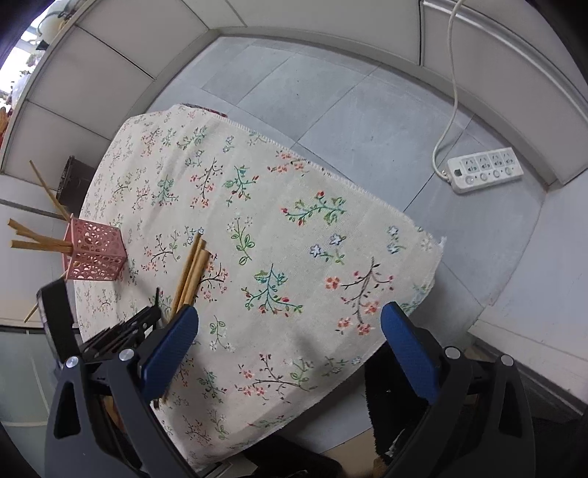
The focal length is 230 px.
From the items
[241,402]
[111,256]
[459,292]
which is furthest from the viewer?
[459,292]

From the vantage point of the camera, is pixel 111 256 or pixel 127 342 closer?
pixel 127 342

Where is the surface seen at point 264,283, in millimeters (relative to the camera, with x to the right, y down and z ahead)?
(-23, 35, 196)

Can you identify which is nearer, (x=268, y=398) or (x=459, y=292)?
(x=268, y=398)

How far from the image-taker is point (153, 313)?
0.754 ft

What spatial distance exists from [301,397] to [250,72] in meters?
0.91

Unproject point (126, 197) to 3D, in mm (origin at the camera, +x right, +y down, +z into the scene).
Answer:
(-292, -82, 322)

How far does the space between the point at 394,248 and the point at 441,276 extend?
0.29 m

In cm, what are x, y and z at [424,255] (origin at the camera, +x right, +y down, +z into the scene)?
(10.6, 1.0, 15.7)

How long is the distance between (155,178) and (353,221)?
0.941ft

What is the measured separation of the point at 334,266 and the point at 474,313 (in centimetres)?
38.0

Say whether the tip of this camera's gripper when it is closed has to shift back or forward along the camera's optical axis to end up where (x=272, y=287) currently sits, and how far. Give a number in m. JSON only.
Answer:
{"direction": "forward", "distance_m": 0.063}

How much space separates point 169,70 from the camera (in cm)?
81.6

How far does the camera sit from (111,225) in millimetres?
328

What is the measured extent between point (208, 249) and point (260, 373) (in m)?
0.14

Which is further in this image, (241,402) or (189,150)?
(189,150)

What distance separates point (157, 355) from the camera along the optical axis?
6.6 cm

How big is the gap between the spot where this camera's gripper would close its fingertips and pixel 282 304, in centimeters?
6.0

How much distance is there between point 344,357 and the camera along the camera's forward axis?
0.535 feet

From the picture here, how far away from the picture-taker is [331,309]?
171 mm

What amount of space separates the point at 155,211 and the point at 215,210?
0.370 feet

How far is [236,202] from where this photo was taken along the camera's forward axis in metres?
0.22

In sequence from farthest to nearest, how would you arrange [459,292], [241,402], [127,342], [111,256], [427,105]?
[427,105] > [459,292] > [111,256] > [241,402] > [127,342]

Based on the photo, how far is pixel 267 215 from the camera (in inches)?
8.07

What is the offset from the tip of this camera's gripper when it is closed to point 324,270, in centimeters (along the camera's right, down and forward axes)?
(2.6, -1.5, 4.9)

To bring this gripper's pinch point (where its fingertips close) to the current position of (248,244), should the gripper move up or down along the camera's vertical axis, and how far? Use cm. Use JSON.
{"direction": "up", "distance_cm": 3.6}

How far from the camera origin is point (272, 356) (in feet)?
0.60
